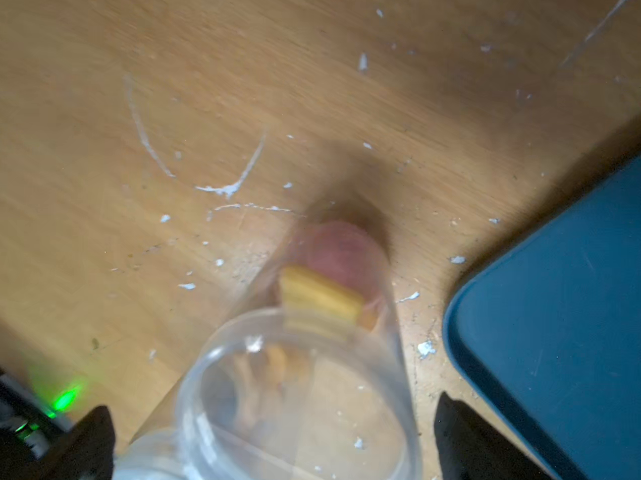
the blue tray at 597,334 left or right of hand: right
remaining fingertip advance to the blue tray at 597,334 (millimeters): 65
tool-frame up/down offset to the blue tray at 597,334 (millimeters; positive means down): 28
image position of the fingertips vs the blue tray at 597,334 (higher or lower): lower
